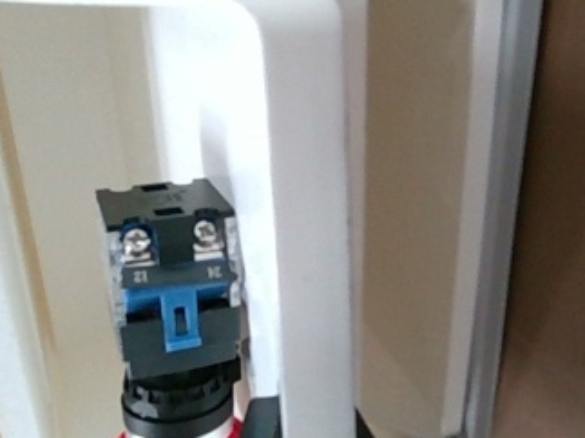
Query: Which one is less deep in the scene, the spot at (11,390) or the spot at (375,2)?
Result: Looks like the spot at (11,390).
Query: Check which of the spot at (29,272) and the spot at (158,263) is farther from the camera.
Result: The spot at (29,272), it's more distant.
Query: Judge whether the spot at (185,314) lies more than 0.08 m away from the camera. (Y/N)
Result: Y
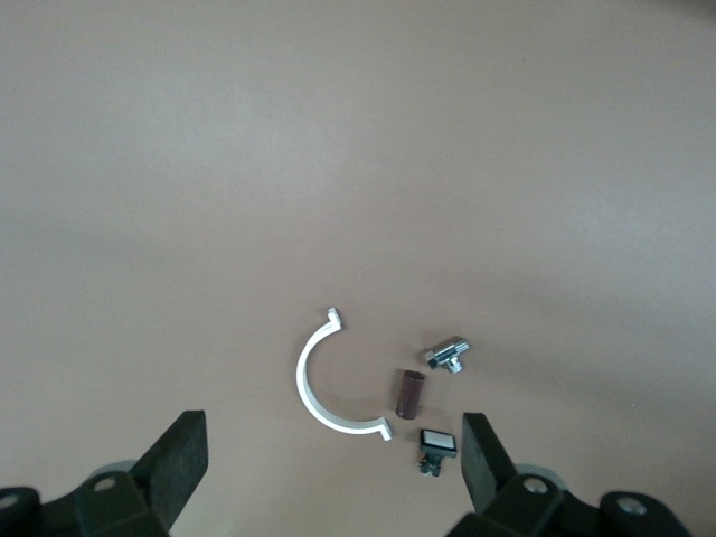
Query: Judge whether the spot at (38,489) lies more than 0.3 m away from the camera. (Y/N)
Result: Y
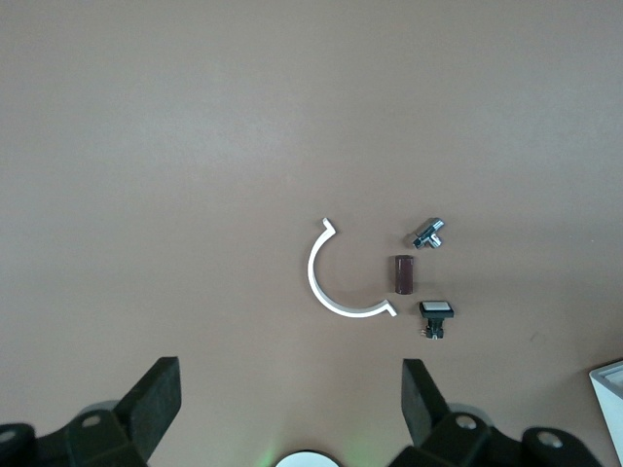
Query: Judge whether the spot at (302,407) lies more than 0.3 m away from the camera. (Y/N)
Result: Y
